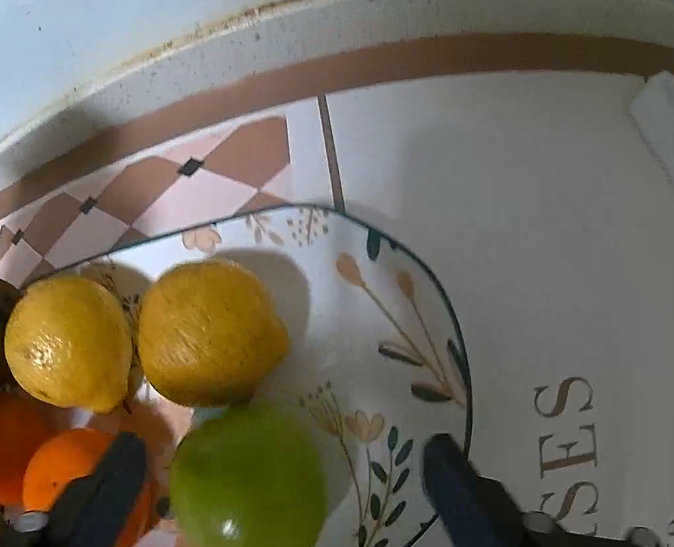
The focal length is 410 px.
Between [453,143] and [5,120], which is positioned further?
[5,120]

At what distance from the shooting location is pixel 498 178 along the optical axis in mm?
186

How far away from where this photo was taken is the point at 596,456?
135 millimetres

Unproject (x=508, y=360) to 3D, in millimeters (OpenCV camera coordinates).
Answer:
(72, 34, 157)

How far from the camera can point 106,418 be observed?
17.2 centimetres

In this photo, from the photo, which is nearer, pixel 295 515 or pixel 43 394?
pixel 295 515

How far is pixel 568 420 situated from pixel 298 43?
24.4 cm

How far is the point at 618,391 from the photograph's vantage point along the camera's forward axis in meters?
0.14

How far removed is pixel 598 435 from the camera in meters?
0.14

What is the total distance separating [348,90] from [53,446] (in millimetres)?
235

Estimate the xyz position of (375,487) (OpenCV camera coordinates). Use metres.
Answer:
(0.016, 0.079, 0.138)

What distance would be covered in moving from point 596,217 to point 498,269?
0.06 meters

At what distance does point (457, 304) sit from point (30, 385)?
183 millimetres

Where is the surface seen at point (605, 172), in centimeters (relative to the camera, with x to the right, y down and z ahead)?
(14.2, -5.7, 17.7)

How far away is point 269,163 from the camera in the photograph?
214 millimetres

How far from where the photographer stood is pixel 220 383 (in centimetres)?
13.1

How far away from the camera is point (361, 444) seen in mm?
148

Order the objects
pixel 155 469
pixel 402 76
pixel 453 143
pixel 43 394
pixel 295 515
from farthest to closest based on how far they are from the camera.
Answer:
pixel 402 76 → pixel 453 143 → pixel 155 469 → pixel 43 394 → pixel 295 515

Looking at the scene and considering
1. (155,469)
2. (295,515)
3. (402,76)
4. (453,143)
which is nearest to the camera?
(295,515)

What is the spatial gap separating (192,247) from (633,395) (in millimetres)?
209

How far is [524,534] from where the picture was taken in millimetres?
64

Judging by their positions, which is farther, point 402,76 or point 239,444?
point 402,76
